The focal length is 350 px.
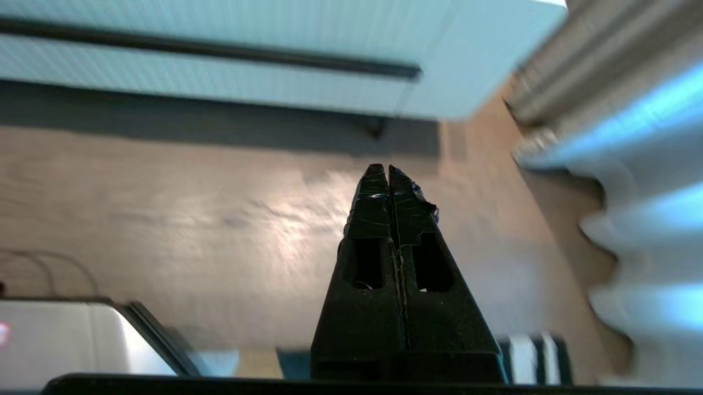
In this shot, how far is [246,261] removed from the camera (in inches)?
27.63

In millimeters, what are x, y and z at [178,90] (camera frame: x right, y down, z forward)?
(-308, -194, 621)

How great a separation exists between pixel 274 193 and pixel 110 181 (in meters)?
0.324

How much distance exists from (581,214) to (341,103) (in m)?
0.648

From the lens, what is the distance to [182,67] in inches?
21.89

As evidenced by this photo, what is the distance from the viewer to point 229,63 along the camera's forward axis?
53.8cm

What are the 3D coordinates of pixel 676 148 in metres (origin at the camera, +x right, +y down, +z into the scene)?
(0.600, -0.094, 0.642)

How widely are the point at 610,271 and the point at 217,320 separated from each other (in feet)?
2.854

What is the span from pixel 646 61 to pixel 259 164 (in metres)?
0.723

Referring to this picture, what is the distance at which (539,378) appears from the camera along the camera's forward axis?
27.61 inches

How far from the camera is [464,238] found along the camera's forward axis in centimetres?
79.0

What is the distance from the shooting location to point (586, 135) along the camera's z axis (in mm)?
680

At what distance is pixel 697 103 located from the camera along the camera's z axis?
1.803 ft

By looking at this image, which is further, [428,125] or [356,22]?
[428,125]

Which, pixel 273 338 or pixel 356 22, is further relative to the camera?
pixel 273 338

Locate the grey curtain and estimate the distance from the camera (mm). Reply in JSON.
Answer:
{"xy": [631, 191], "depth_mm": 754}

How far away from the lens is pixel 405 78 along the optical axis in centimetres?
55.6
